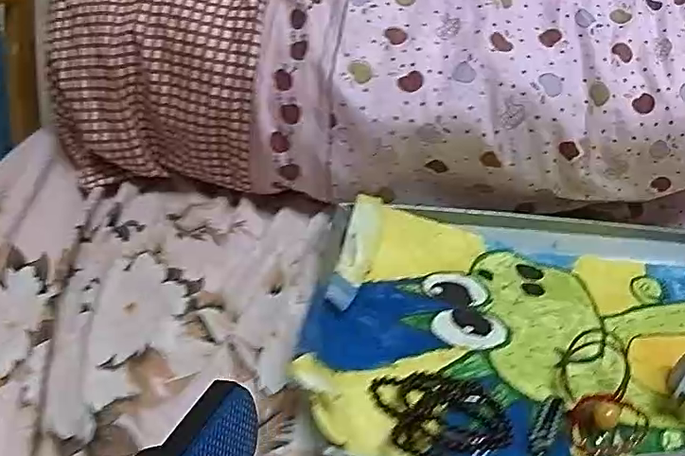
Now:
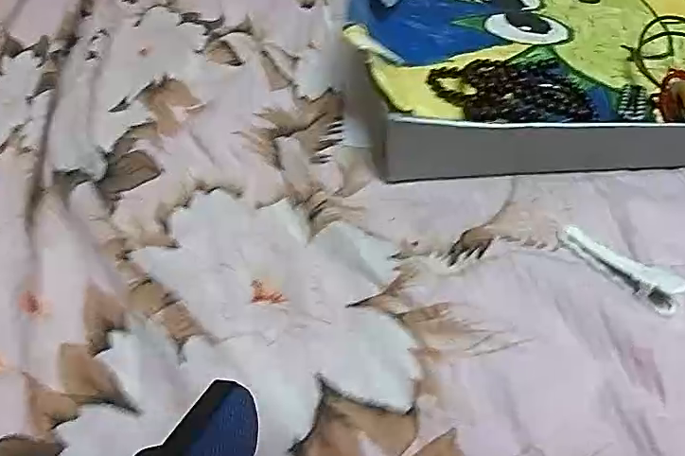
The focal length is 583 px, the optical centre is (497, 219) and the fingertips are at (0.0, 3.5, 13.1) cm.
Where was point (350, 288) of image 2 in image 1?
out of view
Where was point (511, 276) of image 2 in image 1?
out of view
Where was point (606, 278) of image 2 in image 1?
out of view
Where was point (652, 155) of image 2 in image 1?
out of view
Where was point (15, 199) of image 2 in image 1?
[18, 451]
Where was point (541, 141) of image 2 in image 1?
out of view
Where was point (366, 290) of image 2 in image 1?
out of view
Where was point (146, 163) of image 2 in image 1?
[127, 439]
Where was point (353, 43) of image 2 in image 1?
[299, 377]
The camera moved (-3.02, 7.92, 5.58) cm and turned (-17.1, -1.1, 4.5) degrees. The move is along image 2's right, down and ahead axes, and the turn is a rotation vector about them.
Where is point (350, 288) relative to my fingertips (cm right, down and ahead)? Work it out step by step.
Match in image 1: out of view, so can't triangulate
Depth ≈ 20.7 cm
Right of the camera ≈ -5.4 cm
Down from the camera ≈ 2.5 cm
From the fingertips = (right, down, depth) - fingertips = (-5.4, 2.5, 20.7) - (0.0, 3.5, 13.1) = (-5.4, -1.0, 7.6) cm
Between the fingers? no
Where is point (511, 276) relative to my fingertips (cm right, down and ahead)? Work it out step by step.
Match in image 1: out of view, so can't triangulate
Depth ≈ 21.7 cm
Right of the camera = (x - centre x) × depth / focal length = (511 - 497) × 21.7 / 583 = 0.5 cm
Down from the camera = (y - centre y) × depth / focal length = (276 - 219) × 21.7 / 583 = 2.1 cm
From the fingertips = (right, down, depth) - fingertips = (0.5, 2.1, 21.7) - (0.0, 3.5, 13.1) = (0.5, -1.4, 8.6) cm
Between the fingers? no
